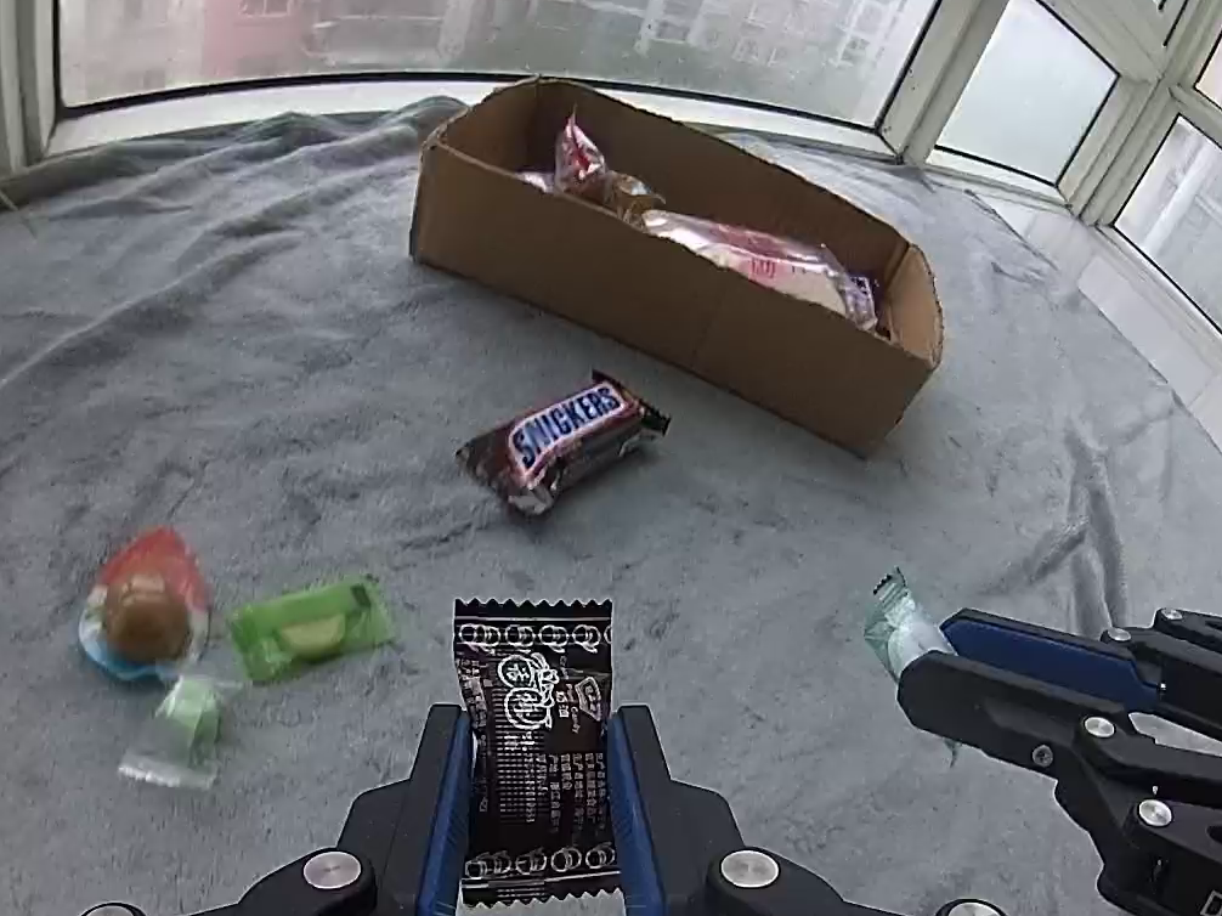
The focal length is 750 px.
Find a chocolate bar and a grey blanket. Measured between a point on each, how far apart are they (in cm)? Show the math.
Chocolate bar: at (530, 459), depth ≈ 25.7 cm
Grey blanket: at (314, 383), depth ≈ 27.6 cm
Gap in the image plane ≈ 9.0 cm
Depth gap = 27.6 - 25.7 = 1.9 cm
Straight-line distance = √(gap in the image plane² + depth gap²) = √(9.0² + 1.9²) = 9.2 cm
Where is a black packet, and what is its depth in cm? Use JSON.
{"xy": [537, 668], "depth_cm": 12.2}
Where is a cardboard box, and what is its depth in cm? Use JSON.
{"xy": [556, 252], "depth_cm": 31.1}
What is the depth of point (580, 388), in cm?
31.1
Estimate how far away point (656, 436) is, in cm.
30.3
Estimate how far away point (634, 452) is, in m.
0.29
